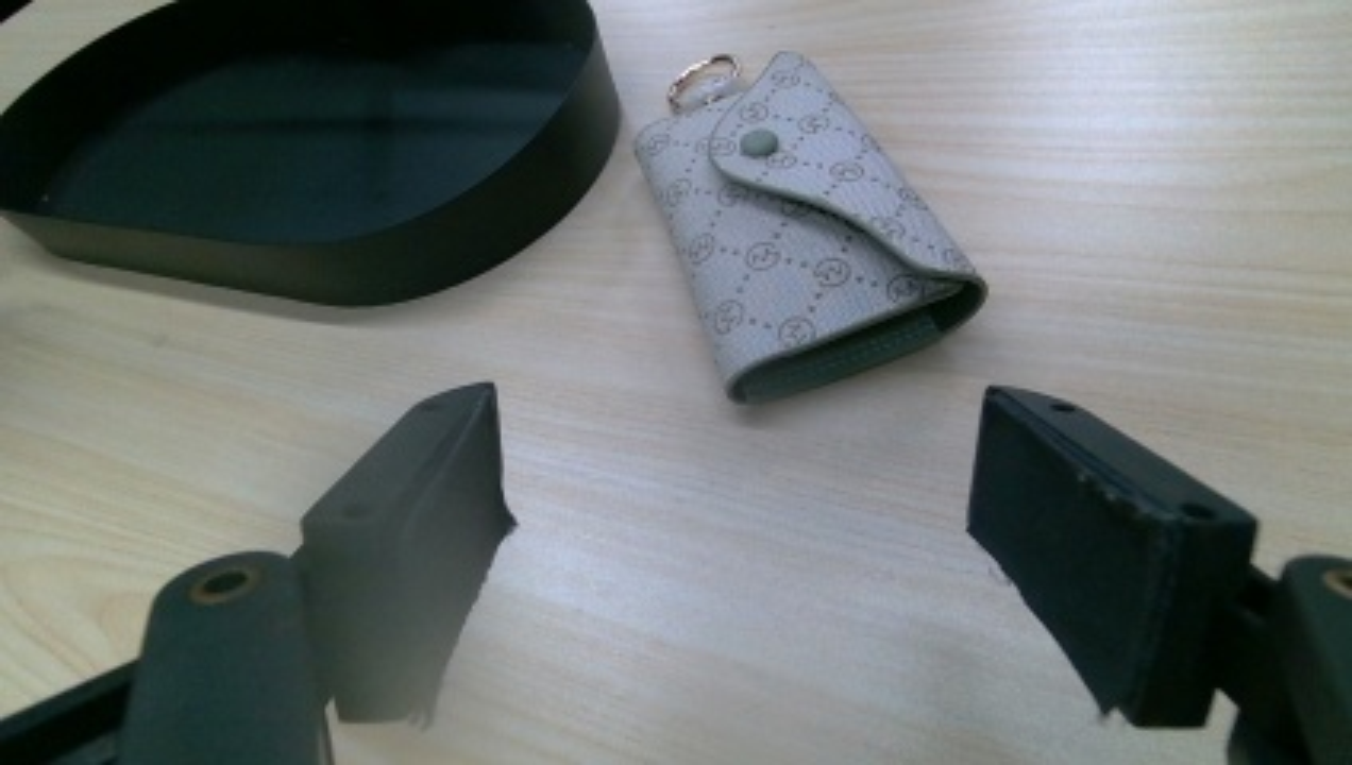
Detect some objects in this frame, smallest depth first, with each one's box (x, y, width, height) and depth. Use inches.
gray patterned key pouch: [635, 54, 350, 348]; 6.7 in
black tray: [0, 0, 619, 306]; 11.1 in

